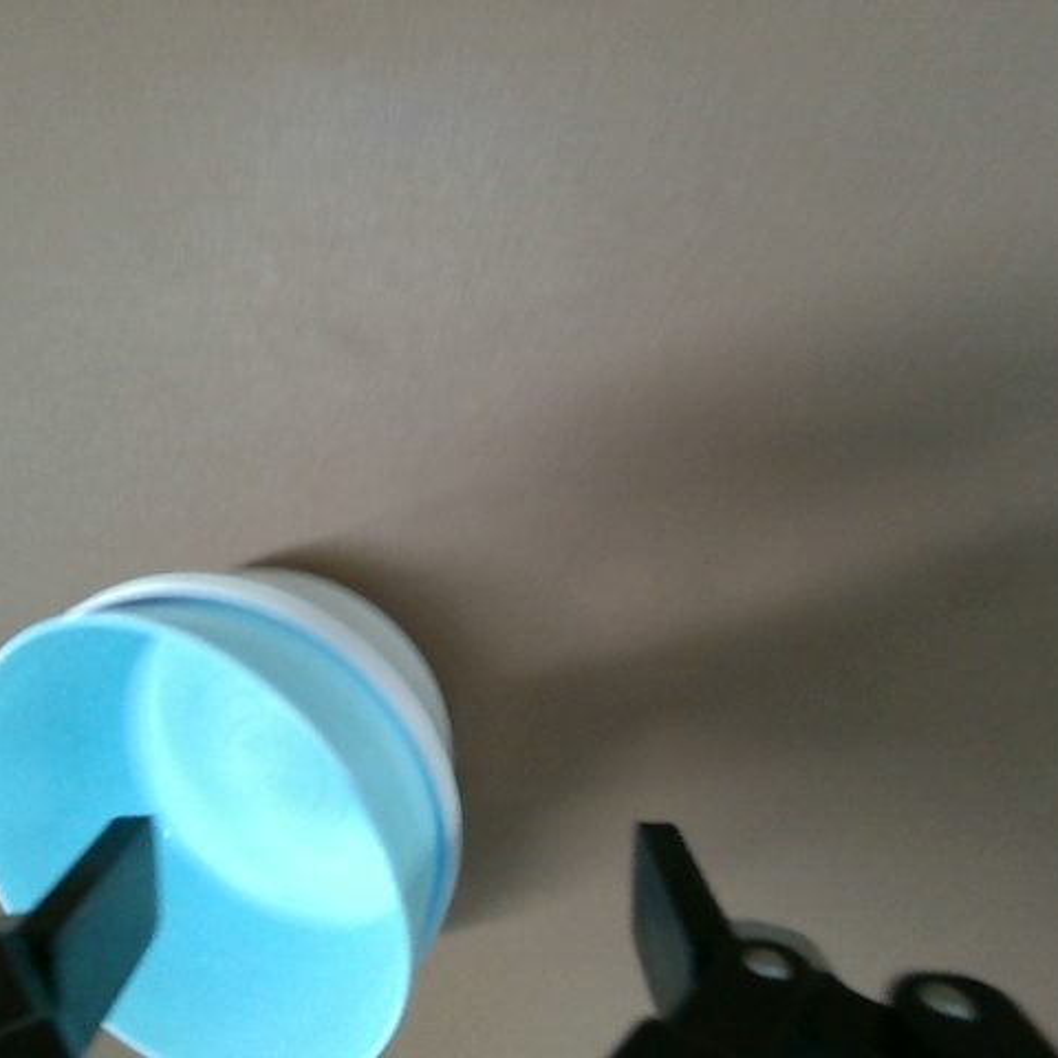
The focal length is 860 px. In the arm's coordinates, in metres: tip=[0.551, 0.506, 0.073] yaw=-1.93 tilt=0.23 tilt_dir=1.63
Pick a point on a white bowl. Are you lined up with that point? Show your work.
White bowl: at (397, 653)
Spot straight below the gripper: (474, 691)
Gap right in the image ~ -0.018 m
Gap up in the image ~ 0.015 m
Image right, in the arm's axes = (cos(yaw), sin(yaw)) = (cos(-1.93), sin(-1.93)) = (-0.352, -0.936)
Image up, in the arm's axes = (-sin(yaw), cos(yaw)) = (0.936, -0.352)
Move = gap right * image right + gap up * image up = -0.018 * (-0.352, -0.936) + 0.015 * (0.936, -0.352) = (0.020, 0.012) m
New position = tip + move = (0.551, 0.506) + (0.020, 0.012) = (0.571, 0.518) m
Distance to move = sqrt(0.020**2 + 0.012**2) = 0.023 m
Lined up (within 0.02 m)? 0.023 >= 0.02, so no
